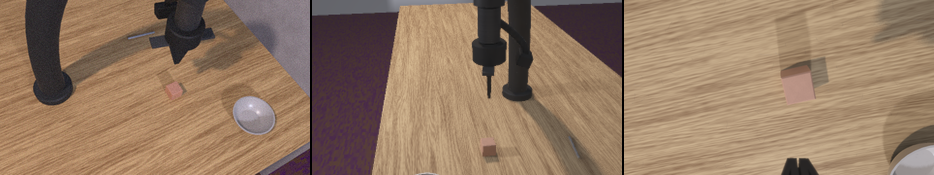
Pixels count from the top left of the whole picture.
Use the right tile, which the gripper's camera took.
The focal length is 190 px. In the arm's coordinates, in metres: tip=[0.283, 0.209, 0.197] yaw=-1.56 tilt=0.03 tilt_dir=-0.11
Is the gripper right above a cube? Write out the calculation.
Cube: at (798, 84)
Where the gripper would land: (787, 89)
Offset right in the picture ~ 0.011 m
Offset up in the picture ~ 0.005 m
Picture right, in the arm's axes = (cos(yaw), sin(yaw)) = (cos(-1.56), sin(-1.56)) = (0.011, -1.000)
Picture up, in the arm's axes = (-sin(yaw), cos(yaw)) = (1.000, 0.011)
Move = offset right * picture right + offset up * picture up = 0.011 * (0.011, -1.000) + 0.005 * (1.000, 0.011) = (0.005, -0.011) m
Target = tip + move = (0.283, 0.209) + (0.005, -0.011) = (0.288, 0.198) m
Distance to move = sqrt(0.005**2 + (-0.011)**2) = 0.012 m
Lined up (within 0.02 m)? 0.012 < 0.02, so yes
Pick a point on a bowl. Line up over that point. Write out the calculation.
Bowl: at (914, 162)
Where the gripper would land: (787, 89)
Offset right in the picture ~ 0.172 m
Offset up in the picture ~ -0.106 m
Picture right, in the arm's axes = (cos(yaw), sin(yaw)) = (cos(-1.56), sin(-1.56)) = (0.011, -1.000)
Picture up, in the arm's axes = (-sin(yaw), cos(yaw)) = (1.000, 0.011)
Move = offset right * picture right + offset up * picture up = 0.172 * (0.011, -1.000) + (-0.106) * (1.000, 0.011) = (-0.104, -0.173) m
Target = tip + move = (0.283, 0.209) + (-0.104, -0.173) = (0.179, 0.036) m
Distance to move = sqrt((-0.104)**2 + (-0.173)**2) = 0.202 m
Lined up before moving (within 0.02 m)? 0.202 >= 0.02, so no
